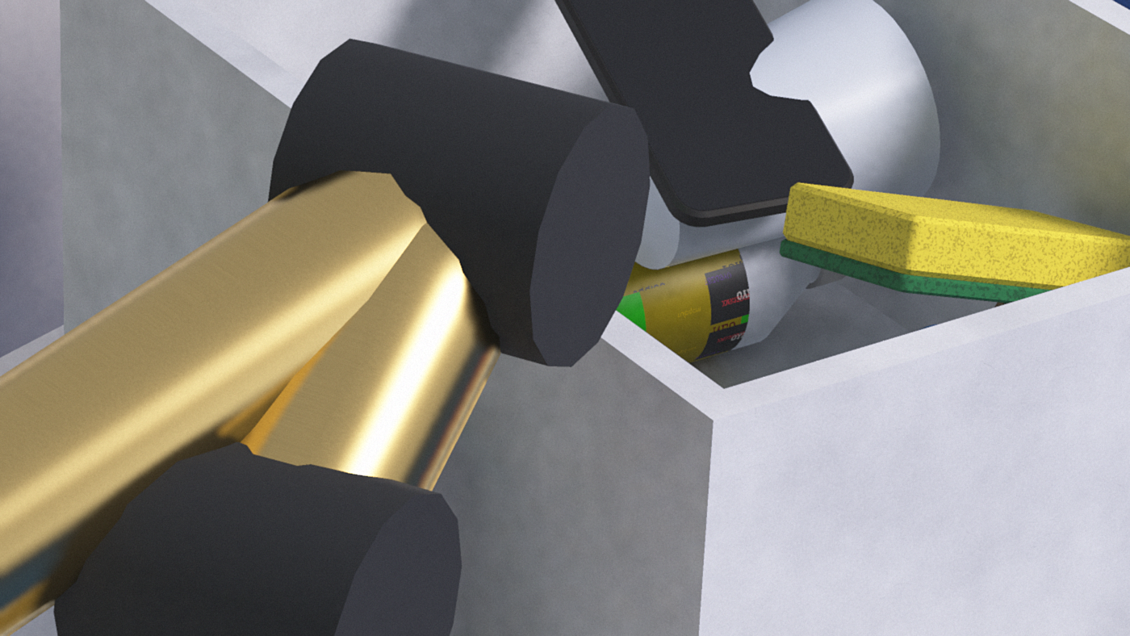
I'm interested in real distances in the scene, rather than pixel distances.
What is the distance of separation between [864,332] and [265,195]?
29.9 centimetres

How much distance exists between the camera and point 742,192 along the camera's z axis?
61.06 inches

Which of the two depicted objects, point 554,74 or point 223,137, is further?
point 554,74

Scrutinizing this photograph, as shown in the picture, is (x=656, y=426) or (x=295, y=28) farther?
(x=295, y=28)

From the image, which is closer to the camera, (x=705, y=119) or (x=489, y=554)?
(x=489, y=554)

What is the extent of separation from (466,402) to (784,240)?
37.9cm

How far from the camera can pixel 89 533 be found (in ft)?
3.650

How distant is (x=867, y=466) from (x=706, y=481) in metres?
0.061

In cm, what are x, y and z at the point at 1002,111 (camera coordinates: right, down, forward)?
(16.0, -7.5, 160.7)

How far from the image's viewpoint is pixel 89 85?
1578 mm

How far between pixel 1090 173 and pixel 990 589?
23.8cm

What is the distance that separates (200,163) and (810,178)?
8.56 inches

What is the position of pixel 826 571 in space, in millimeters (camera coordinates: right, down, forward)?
(80, 77, 1339)

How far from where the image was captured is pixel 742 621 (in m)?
1.327

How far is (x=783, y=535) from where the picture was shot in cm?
132.1

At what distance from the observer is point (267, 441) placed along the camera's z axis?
1.130m

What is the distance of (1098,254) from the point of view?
4.955 ft

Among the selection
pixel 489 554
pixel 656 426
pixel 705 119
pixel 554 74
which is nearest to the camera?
pixel 656 426

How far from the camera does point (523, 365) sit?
1.367 metres

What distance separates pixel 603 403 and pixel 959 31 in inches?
13.41

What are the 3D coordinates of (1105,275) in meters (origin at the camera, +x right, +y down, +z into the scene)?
(0.169, -0.013, 1.374)

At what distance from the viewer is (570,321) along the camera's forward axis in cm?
118.1

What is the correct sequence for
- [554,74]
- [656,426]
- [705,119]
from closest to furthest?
[656,426] < [705,119] < [554,74]
